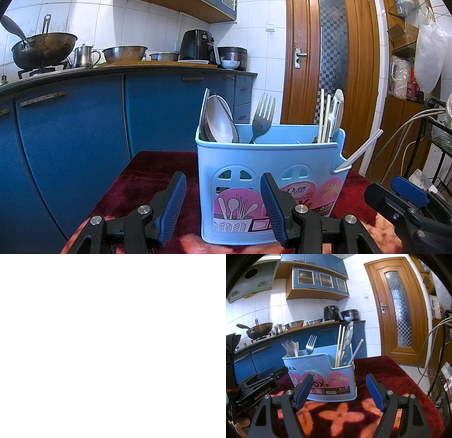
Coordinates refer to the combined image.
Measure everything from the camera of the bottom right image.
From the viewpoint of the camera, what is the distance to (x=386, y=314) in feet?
3.814

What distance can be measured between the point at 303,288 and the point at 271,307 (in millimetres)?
498

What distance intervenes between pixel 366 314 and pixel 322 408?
5.106ft

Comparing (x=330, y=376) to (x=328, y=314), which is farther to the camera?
(x=328, y=314)

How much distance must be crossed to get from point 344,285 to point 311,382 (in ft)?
6.001

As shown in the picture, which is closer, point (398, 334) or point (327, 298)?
point (398, 334)

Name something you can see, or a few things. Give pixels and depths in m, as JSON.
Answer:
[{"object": "red patterned cloth", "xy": [388, 375], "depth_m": 0.268}, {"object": "white straw", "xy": [356, 351], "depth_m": 0.165}, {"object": "light blue utensil holder", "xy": [324, 375], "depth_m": 0.189}, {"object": "metal fork", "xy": [311, 344], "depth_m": 0.243}]

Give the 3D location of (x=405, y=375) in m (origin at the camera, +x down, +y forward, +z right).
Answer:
(0.085, 0.236, 0.236)

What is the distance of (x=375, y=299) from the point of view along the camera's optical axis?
116.6 cm

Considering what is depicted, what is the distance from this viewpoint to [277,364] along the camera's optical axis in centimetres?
54.5

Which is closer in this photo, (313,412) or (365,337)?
(313,412)

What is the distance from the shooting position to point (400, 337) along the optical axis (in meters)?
1.132

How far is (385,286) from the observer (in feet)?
3.124

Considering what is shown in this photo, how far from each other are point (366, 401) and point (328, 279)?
1.578 meters

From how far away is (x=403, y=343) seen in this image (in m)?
1.134

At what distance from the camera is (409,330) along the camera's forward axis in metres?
0.992

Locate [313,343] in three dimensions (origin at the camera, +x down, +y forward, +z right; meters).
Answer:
(-0.026, 0.247, -0.077)

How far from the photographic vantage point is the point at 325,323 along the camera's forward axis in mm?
845
